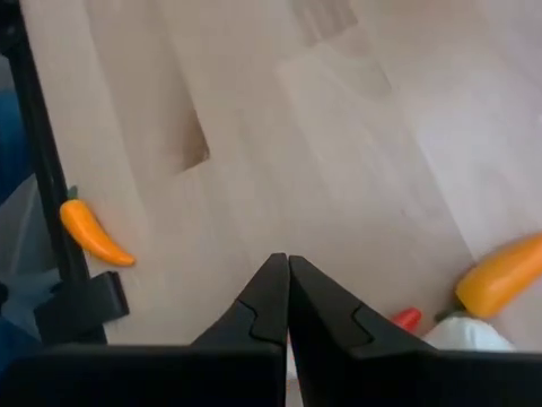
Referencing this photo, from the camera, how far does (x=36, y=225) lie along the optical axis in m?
1.03

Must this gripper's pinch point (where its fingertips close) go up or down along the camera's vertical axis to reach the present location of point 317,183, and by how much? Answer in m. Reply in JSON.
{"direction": "up", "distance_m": 0.029}

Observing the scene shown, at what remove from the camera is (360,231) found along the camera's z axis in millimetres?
171

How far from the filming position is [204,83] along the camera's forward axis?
7.82 inches

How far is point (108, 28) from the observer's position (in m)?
0.22

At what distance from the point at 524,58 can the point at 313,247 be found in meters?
0.12

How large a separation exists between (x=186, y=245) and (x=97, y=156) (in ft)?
0.26

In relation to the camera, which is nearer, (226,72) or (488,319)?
(488,319)

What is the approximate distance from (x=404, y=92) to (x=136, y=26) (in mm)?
157

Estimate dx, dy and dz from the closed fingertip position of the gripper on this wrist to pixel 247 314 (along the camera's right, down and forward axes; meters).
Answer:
(-0.010, 0.001, -0.041)

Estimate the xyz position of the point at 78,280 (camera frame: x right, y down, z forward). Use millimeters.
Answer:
(-109, 44, 203)

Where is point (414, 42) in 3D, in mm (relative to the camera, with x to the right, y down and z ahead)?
(67, -75, 175)

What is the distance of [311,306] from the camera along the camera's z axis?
0.254 ft

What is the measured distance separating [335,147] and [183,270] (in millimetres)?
99

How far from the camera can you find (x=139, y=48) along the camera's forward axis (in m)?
0.21

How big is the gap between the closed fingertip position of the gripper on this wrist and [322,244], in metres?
0.07

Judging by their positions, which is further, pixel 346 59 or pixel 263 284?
pixel 346 59

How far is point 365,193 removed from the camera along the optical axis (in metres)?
0.17

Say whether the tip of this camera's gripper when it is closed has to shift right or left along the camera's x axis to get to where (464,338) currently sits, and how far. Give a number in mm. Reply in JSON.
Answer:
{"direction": "right", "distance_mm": 66}

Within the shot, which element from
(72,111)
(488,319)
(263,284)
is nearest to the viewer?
(263,284)

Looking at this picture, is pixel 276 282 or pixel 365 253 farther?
pixel 365 253

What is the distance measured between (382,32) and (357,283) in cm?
12.0

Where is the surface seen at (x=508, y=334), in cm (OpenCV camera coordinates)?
(9.7, 5.3, 15.2)

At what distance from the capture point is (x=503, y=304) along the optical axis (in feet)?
0.47

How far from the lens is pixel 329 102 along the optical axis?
0.18 metres

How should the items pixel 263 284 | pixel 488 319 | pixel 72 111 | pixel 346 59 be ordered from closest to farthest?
1. pixel 263 284
2. pixel 488 319
3. pixel 346 59
4. pixel 72 111

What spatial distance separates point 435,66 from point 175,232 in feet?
0.49
